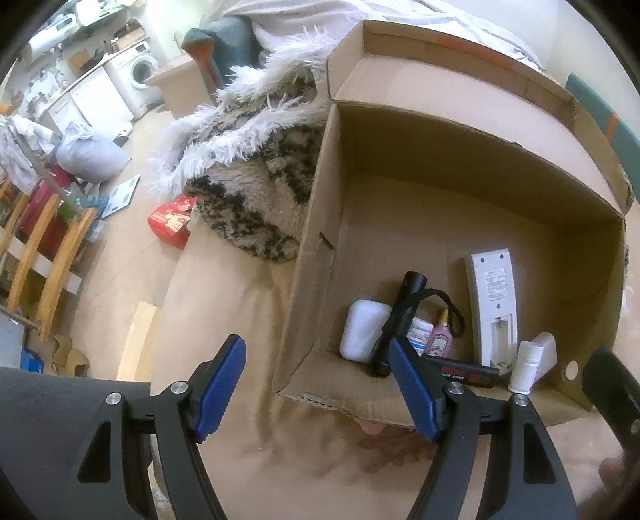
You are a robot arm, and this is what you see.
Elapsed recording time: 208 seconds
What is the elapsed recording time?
208 seconds
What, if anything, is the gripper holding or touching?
The gripper does not appear to be holding anything.
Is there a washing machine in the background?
Yes, there is.
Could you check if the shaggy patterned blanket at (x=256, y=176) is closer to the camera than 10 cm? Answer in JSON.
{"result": false}
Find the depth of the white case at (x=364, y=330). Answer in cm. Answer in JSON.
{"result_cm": 20.1}
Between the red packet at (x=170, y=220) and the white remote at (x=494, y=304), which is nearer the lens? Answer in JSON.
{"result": "white remote"}
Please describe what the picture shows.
A black gripper with blue pads is positioned before an open cardboard box containing several small items, with a furry blanket beside it and a cluttered room in the background.
